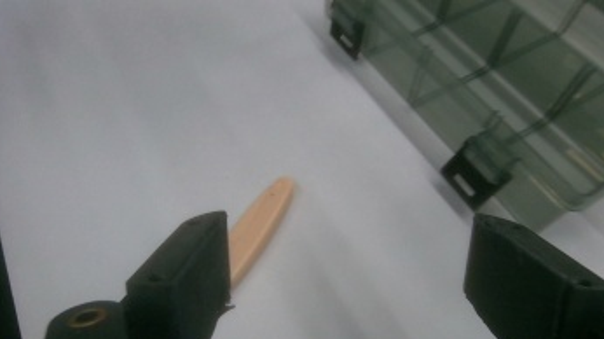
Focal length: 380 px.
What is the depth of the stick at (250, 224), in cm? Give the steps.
True size ≈ 1.8 cm
Edge pixels: (239, 217), (269, 238)
Size in pixels = √((269 - 239)² + (238 - 217)²) = 37 px
Depth = focal length · true size / size in pixels = 380 · 1.8 / 37 = 18.5 cm
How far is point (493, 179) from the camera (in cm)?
17.0
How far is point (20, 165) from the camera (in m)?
0.201
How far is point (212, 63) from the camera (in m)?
0.236
